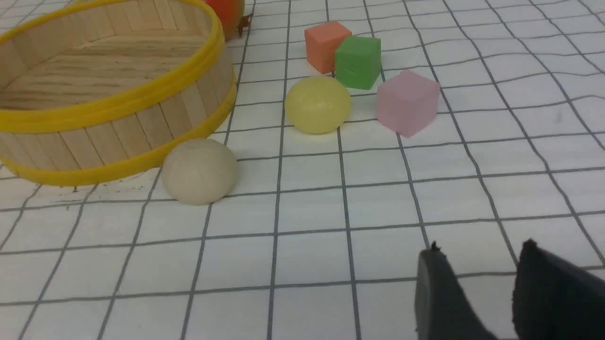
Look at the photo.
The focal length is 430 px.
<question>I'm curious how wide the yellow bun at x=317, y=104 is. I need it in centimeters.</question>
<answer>5.5 centimeters</answer>
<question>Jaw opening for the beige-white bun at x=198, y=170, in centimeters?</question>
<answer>5.5 centimeters</answer>
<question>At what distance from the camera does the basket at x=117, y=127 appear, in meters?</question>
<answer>0.318 meters</answer>
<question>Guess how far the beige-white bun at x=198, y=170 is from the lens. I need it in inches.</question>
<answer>11.7 inches</answer>
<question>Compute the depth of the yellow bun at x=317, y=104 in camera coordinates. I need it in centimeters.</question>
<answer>35.0 centimeters</answer>
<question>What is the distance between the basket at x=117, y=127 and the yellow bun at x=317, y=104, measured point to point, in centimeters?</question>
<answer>15.3 centimeters</answer>
